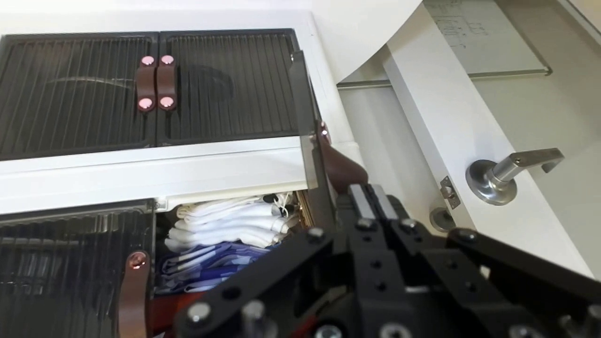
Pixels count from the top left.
**Question:** Looking at this photo, what's the depth of the metal lever seen at <497, 180>? Give it in millimetres. Return JSON.
**Answer:** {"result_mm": 629}

**Question:** Measure how far the spot at <518, 230> and the metal lever seen at <497, 180> are from each other. Give it in millimetres. Return JSON.
**Answer:** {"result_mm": 96}

**Question:** Estimate how far from the lens the spot at <355, 47> is. Give it in millimetres. Return JSON.
**Answer:** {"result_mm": 644}

**Question:** I'd like the distance from the camera to the spot at <518, 230>. Give it in millimetres. Return JSON.
**Answer:** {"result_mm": 624}

**Question:** What's the depth of the spot at <383, 122> in this frame? Give it in millimetres. Return JSON.
**Answer:** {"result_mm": 920}

**Question:** Is the spot at <158, 154> more in the foreground than the spot at <526, 90>? Return JSON.
**Answer:** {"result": true}

**Question:** At what distance from the camera does the spot at <181, 22> appear? Give it in millimetres. Return JSON.
**Answer:** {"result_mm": 493}

